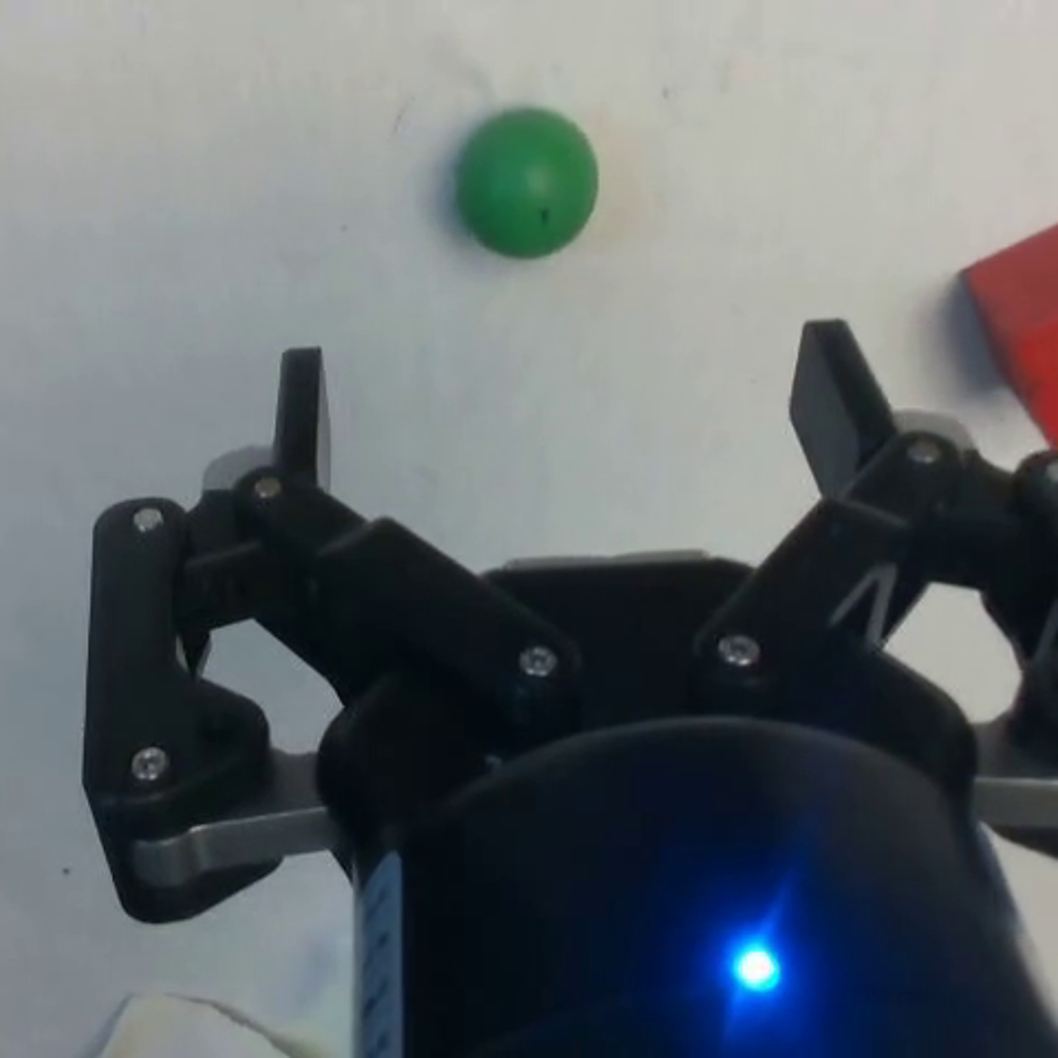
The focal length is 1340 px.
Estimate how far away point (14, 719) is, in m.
0.577
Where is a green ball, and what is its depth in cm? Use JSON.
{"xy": [525, 181], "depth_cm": 39.0}
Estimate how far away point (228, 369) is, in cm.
47.4
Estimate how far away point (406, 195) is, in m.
0.434
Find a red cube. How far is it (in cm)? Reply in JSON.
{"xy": [1045, 333], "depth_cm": 39.9}
